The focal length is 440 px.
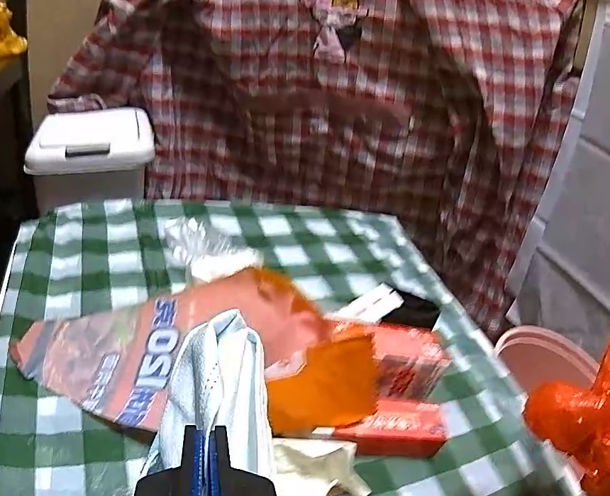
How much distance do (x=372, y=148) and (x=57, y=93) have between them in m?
0.567

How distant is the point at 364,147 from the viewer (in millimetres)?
772

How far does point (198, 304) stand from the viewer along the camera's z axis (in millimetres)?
305

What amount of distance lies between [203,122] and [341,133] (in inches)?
10.34

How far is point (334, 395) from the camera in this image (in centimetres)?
26.2

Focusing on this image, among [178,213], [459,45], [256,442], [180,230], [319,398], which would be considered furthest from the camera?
[459,45]

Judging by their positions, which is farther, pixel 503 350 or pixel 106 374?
pixel 503 350

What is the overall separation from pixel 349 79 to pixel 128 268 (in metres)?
0.528

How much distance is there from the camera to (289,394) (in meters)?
0.251

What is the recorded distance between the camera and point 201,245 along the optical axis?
1.344 ft

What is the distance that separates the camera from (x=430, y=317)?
40.4cm

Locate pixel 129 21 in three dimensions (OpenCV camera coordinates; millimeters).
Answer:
(-263, -393, 621)

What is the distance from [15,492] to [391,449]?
25.3 cm

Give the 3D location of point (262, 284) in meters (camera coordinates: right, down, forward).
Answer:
(-0.029, 0.025, 0.302)

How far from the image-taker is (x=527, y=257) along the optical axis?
26.31 inches

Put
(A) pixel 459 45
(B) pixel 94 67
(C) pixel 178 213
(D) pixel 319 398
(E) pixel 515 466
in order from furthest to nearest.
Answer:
(B) pixel 94 67 > (A) pixel 459 45 > (C) pixel 178 213 > (E) pixel 515 466 > (D) pixel 319 398

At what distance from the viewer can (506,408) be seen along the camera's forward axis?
351 mm

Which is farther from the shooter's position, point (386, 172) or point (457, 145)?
point (386, 172)

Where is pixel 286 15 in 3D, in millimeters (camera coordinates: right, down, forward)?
(-11, -413, 700)

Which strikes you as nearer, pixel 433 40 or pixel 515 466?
pixel 515 466

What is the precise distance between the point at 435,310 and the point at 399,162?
1.352 ft

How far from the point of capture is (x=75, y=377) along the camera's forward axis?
0.270 m

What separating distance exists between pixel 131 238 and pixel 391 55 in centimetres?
53.6
